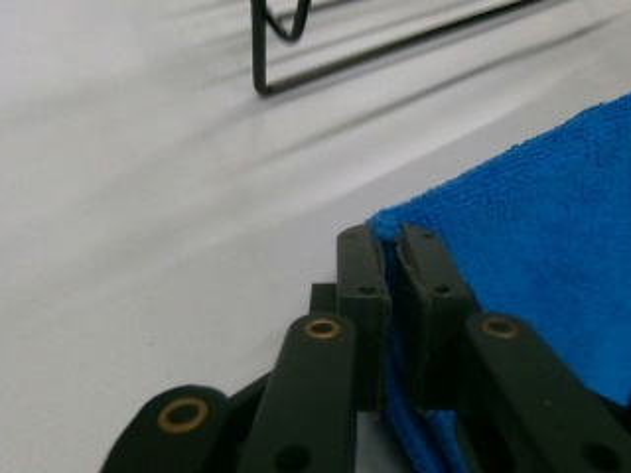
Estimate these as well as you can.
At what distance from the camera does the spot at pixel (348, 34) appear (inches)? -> 7.2 inches
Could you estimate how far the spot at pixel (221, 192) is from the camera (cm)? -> 14.3 centimeters
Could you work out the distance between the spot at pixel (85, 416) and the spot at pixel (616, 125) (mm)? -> 173 millimeters
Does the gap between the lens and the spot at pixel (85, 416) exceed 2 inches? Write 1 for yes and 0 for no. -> 1
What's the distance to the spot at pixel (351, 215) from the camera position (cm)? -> 14.5 centimeters
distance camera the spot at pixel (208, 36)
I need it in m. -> 0.170 meters
